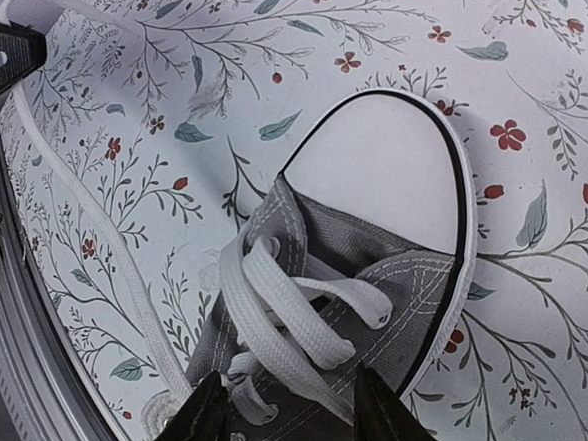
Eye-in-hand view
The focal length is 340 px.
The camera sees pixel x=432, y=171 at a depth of 0.11 m.
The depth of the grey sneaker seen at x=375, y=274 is 0.10 m.
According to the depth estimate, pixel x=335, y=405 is 0.09 m from the camera.
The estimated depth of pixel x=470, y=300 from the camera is 0.13 m.
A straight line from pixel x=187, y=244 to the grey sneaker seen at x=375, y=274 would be 0.12 m long.
